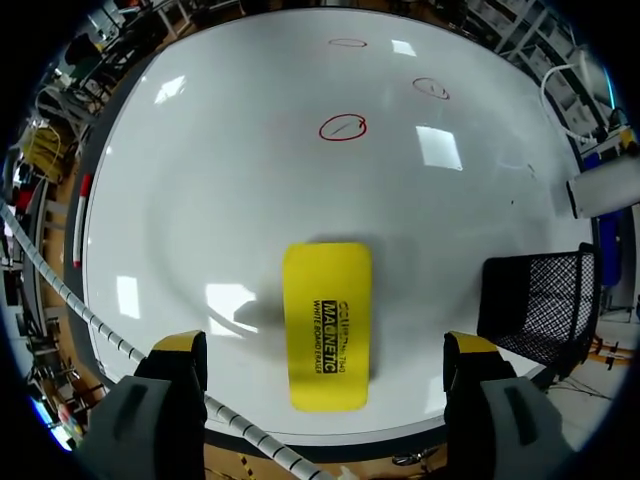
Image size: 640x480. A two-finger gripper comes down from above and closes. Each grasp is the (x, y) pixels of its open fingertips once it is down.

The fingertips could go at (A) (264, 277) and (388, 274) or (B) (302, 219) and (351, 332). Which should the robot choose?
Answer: A

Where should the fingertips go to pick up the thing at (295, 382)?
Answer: [[274, 327], [379, 326]]

